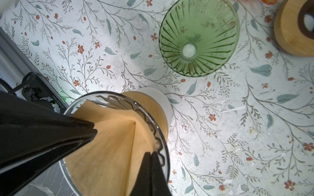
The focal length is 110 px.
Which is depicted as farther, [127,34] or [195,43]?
[127,34]

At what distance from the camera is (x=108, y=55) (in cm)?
25.1

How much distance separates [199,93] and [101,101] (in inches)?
7.32

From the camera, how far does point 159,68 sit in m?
0.232

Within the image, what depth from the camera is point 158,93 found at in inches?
8.80

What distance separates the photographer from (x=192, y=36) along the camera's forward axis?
0.196 meters

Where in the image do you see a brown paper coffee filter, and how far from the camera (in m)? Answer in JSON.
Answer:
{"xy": [105, 152], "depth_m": 0.125}

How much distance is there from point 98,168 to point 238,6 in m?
0.311

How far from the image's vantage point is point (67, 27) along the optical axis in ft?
0.869

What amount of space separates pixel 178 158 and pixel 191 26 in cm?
24.4

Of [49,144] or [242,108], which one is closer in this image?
[49,144]

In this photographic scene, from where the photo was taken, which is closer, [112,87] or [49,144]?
[49,144]

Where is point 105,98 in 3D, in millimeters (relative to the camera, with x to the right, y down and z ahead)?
(-40, 3, 95)

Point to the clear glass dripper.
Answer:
(119,95)

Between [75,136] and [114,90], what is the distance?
0.588ft

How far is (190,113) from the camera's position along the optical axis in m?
0.229

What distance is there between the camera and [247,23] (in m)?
0.192

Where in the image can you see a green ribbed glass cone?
(199, 38)

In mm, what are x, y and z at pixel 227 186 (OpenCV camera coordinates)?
(158, 178, 229)

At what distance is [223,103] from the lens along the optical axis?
214 mm
